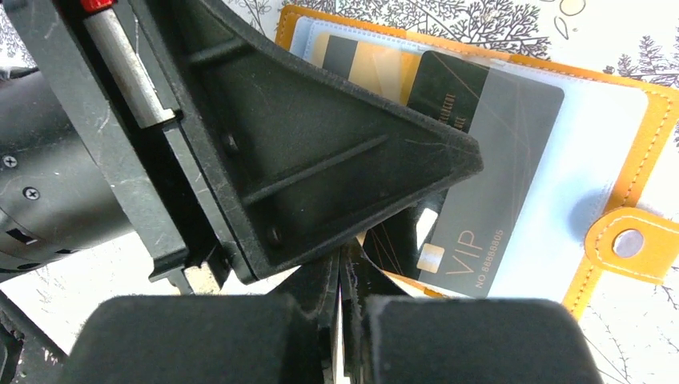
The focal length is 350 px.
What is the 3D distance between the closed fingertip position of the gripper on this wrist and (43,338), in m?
0.26

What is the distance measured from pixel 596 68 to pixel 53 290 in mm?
340

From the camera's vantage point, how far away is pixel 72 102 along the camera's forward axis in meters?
0.08

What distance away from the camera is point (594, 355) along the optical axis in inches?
5.38

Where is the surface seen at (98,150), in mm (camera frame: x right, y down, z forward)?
(-58, -11, 81)

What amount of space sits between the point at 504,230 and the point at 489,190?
0.02m

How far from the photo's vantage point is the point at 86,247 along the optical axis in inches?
4.41

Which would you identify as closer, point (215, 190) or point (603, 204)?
point (215, 190)

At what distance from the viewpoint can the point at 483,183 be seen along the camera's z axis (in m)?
0.14

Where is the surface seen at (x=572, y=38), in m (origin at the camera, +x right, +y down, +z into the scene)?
(0.087, -0.059, 0.129)

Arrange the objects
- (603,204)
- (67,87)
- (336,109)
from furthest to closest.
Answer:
1. (603,204)
2. (336,109)
3. (67,87)

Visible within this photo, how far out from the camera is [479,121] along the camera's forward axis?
0.440 feet

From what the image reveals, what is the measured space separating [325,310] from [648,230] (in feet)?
0.37

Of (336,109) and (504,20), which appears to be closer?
(336,109)

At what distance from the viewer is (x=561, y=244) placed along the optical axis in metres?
0.14

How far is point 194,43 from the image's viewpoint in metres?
0.09

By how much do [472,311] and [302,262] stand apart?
0.243 ft

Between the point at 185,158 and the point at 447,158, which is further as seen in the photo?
the point at 447,158

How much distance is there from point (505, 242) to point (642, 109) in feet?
0.22

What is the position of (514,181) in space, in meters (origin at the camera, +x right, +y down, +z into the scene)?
(0.068, -0.006, 0.136)

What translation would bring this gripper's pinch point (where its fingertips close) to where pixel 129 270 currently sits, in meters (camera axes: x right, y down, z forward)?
(-0.133, 0.029, 0.066)

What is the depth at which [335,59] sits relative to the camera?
14.7cm

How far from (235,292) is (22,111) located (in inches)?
5.01

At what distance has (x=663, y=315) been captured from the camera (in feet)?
0.42

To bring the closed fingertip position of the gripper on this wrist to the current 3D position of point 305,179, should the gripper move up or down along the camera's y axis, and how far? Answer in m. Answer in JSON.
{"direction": "up", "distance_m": 0.023}

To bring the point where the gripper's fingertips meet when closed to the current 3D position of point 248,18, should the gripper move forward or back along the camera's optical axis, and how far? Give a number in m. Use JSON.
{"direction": "forward", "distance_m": 0.022}

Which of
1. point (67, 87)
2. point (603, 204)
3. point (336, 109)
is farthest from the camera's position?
point (603, 204)
